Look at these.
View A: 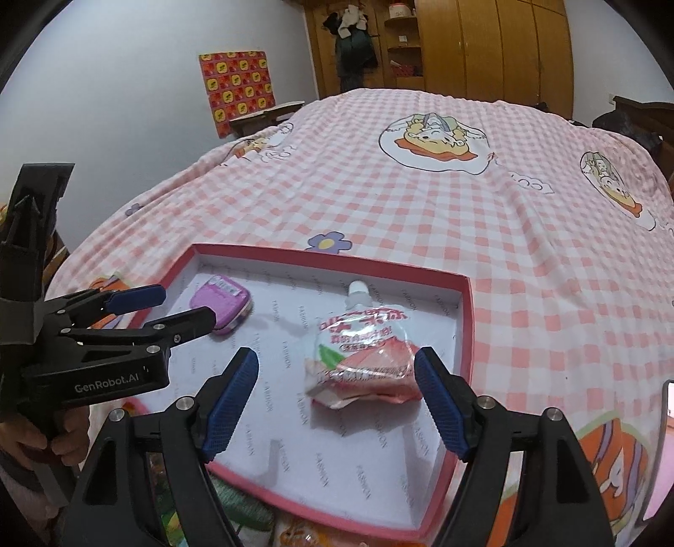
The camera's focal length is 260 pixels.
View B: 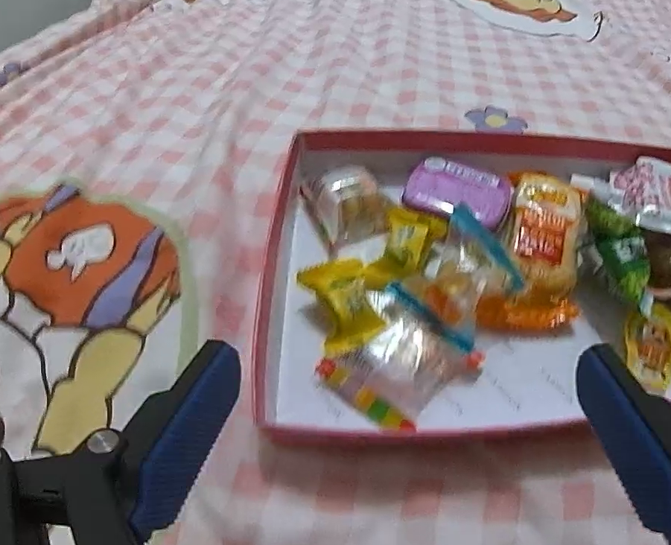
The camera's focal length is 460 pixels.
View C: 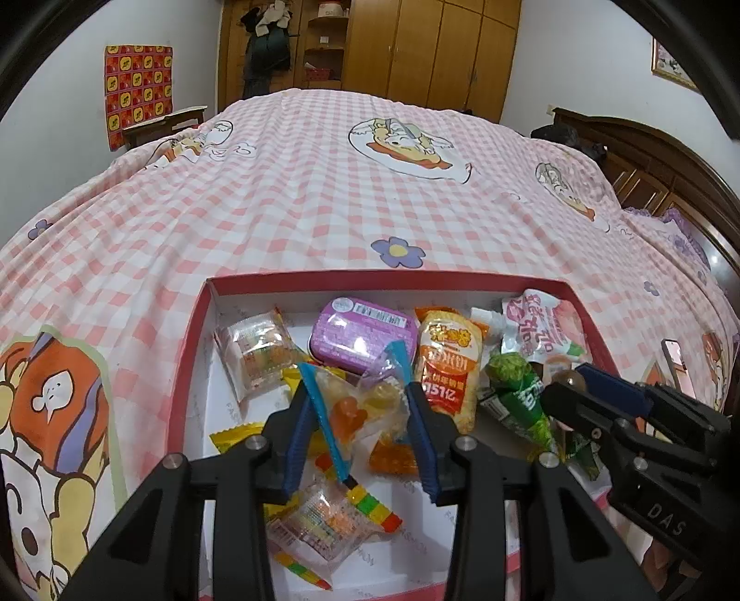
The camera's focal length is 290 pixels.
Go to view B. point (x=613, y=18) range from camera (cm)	54.7
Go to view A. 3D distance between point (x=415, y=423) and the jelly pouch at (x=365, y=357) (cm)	5.5
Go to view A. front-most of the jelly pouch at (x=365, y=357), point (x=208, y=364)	jelly pouch at (x=365, y=357)
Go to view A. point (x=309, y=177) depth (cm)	41.4
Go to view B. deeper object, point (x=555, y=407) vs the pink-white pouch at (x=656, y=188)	pink-white pouch at (x=656, y=188)
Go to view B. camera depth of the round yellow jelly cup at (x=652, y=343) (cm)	17.8
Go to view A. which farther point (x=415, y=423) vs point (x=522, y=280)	point (x=522, y=280)
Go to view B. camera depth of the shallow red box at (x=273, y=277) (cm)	21.0
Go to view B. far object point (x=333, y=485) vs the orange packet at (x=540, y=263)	orange packet at (x=540, y=263)
